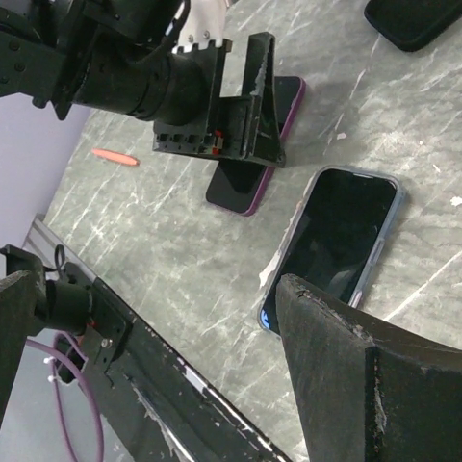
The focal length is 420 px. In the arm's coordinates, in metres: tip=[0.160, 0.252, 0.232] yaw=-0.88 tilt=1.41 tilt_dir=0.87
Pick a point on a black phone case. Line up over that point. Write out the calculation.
Black phone case: at (411, 40)
Where the gripper would land: (403, 354)
Gap right in the picture ≈ 0.066 m
Gap up in the picture ≈ 0.236 m
Picture right, in the arm's axes = (cos(yaw), sin(yaw)) = (cos(-0.88), sin(-0.88)) = (0.637, -0.771)
Picture up, in the arm's axes = (-sin(yaw), cos(yaw)) = (0.771, 0.637)
Move = gap right * picture right + gap up * picture up = 0.066 * (0.637, -0.771) + 0.236 * (0.771, 0.637) = (0.224, 0.099) m
Goal = tip + move = (0.160, 0.252) + (0.224, 0.099) = (0.384, 0.351) m
Length of the move = sqrt(0.224^2 + 0.099^2) = 0.245 m
Already lined up (within 0.02 m)? 0.245 >= 0.02, so no
